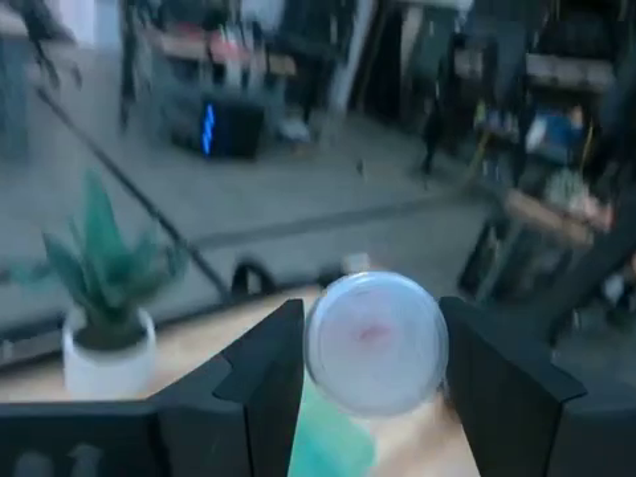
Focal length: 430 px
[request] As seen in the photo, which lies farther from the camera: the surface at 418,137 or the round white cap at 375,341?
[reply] the surface at 418,137
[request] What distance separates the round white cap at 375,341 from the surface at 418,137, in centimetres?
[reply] 565.7 cm
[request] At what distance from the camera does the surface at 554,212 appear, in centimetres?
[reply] 181.1 cm
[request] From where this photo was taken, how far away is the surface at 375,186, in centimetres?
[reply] 418.7 cm
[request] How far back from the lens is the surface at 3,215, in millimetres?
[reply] 2317 mm
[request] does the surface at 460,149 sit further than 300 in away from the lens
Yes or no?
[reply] no
